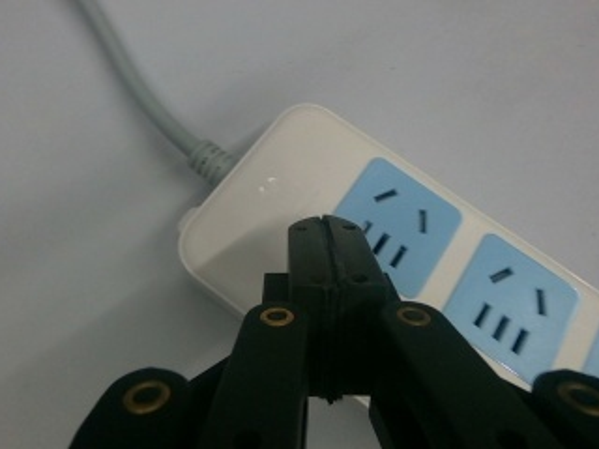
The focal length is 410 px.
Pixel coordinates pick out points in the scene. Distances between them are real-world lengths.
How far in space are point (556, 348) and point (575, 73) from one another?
138mm

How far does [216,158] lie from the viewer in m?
0.136

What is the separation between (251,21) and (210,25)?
0.060 feet

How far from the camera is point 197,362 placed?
135mm

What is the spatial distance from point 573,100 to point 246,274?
0.171m

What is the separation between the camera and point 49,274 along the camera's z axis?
0.137m

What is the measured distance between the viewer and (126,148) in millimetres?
154

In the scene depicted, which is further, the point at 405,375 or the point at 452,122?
the point at 452,122

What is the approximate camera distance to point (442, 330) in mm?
69

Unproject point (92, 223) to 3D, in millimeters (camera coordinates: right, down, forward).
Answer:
(-75, 0, 144)

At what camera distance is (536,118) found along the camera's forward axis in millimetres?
181

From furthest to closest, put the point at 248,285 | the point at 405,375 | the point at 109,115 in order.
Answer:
the point at 109,115, the point at 248,285, the point at 405,375

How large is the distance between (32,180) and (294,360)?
135 millimetres

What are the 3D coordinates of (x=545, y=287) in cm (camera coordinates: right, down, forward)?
(7.4, 1.9, 12.5)

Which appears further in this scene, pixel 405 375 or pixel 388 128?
pixel 388 128

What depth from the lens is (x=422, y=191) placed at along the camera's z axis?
0.130 meters

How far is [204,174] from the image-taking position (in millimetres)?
137
